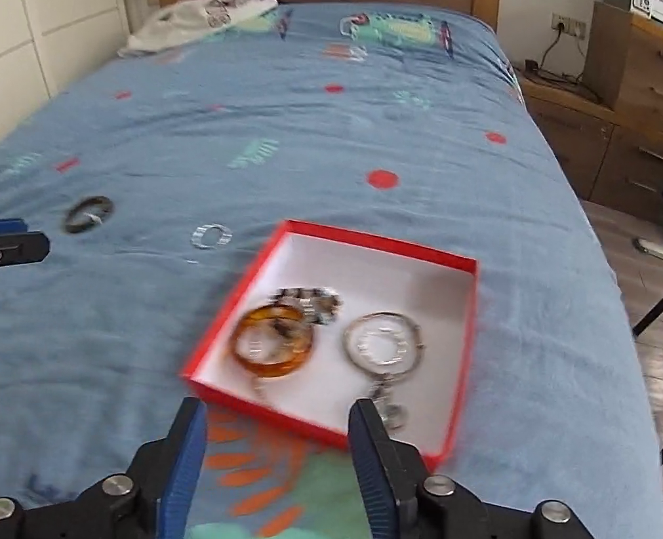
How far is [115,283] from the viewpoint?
0.392 meters

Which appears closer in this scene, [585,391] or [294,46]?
[585,391]

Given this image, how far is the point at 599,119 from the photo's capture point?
124.5 centimetres

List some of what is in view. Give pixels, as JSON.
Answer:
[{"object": "amber bangle", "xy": [271, 347]}, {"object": "red box", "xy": [458, 355]}, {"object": "silver bangle", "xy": [383, 347]}, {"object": "beaded bracelet", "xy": [314, 300]}]

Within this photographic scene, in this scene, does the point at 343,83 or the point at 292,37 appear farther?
the point at 292,37

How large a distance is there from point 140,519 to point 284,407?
0.830 feet

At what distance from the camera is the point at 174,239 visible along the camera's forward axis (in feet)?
1.469

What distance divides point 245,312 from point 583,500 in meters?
0.339

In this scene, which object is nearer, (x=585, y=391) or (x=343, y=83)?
(x=585, y=391)

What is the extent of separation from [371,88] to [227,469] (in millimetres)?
811

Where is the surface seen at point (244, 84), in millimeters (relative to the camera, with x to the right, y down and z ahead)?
(-188, -431, 851)

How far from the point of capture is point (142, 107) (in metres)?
0.787

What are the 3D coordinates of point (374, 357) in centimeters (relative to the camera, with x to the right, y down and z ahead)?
(3.7, 7.5, 34.0)

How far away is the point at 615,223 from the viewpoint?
1.387 meters

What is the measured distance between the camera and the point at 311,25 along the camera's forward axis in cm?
122.4

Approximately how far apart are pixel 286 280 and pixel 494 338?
0.692 feet

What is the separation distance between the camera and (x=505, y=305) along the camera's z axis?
378 millimetres

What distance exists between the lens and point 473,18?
4.105 ft
